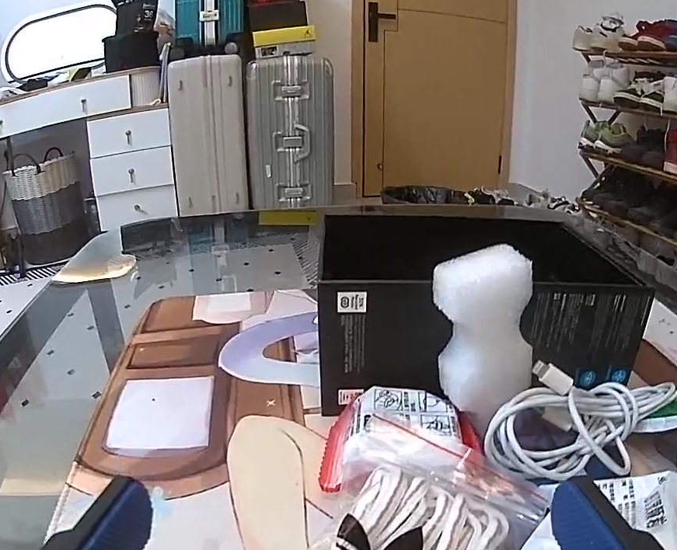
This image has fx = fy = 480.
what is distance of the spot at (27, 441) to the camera approx. 0.2 m
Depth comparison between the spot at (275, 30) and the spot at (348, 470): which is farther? the spot at (275, 30)
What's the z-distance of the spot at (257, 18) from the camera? approx. 1.8 m
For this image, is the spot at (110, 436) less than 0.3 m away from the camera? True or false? true
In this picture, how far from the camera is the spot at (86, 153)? approx. 1.9 m
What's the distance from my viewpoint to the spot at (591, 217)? approx. 1.8 m
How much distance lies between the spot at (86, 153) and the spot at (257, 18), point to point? approx. 0.9 m
